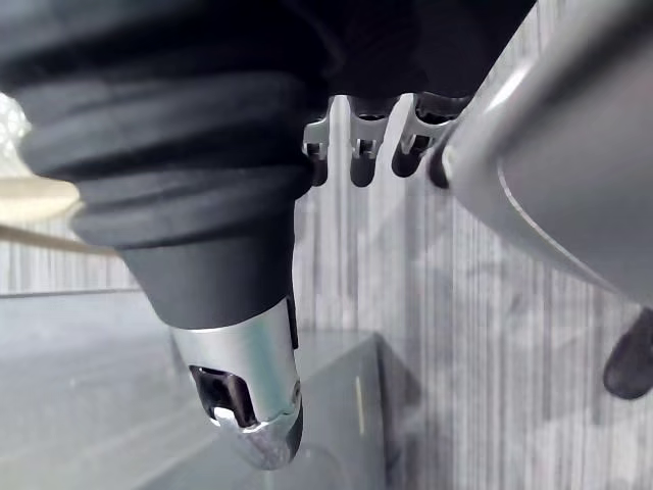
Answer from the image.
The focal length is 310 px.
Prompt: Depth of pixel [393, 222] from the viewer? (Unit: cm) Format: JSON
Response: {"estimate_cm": 60.6}

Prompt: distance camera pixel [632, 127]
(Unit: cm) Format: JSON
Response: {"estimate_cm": 10.7}

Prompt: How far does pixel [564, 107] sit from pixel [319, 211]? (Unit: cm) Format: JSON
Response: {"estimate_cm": 55.8}

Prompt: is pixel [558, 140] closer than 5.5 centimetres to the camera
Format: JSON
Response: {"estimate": false}

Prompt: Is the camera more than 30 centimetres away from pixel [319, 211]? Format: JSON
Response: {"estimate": true}

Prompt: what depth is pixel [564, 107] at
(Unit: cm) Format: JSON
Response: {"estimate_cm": 12.3}

